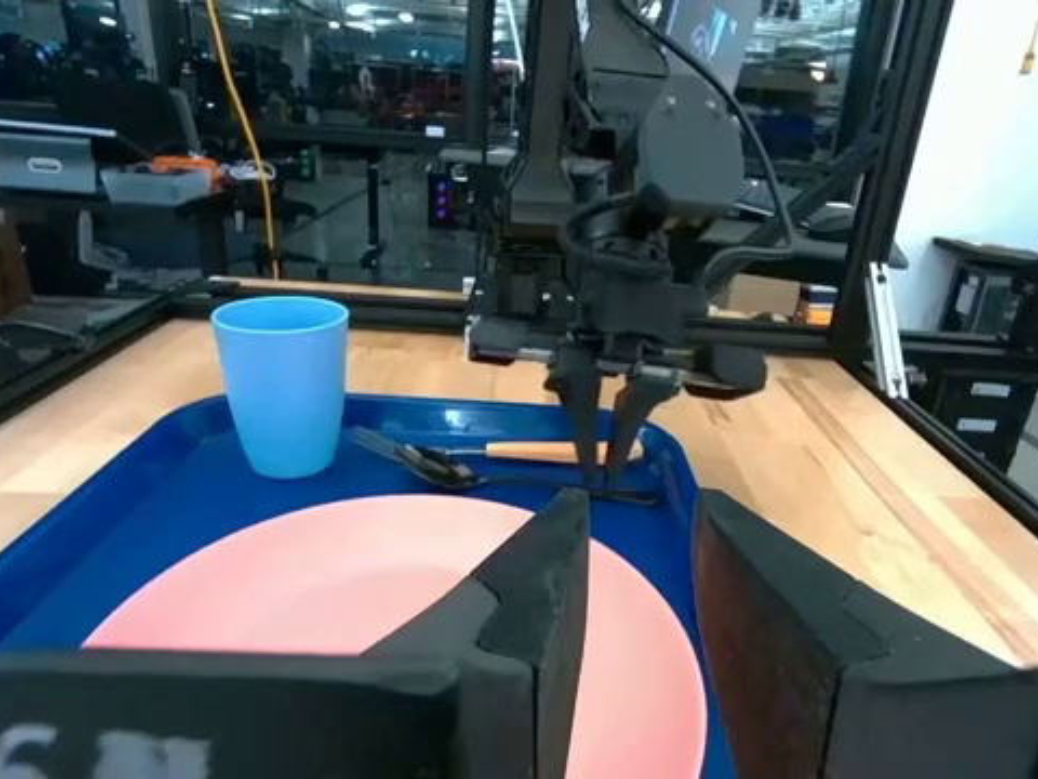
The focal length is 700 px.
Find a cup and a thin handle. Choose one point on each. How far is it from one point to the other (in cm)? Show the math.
Cup: at (280, 334), depth ≈ 40.9 cm
Thin handle: at (511, 451), depth ≈ 50.1 cm
Gap across the image ≈ 14.8 cm
Depth gap = 50.1 - 40.9 = 9.2 cm
Total distance = sqrt(gap across the image^2 + depth gap^2) = sqrt(14.8^2 + 9.2^2) = 17.4 cm
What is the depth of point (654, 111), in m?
0.375
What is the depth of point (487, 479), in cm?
46.9
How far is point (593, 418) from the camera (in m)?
0.442
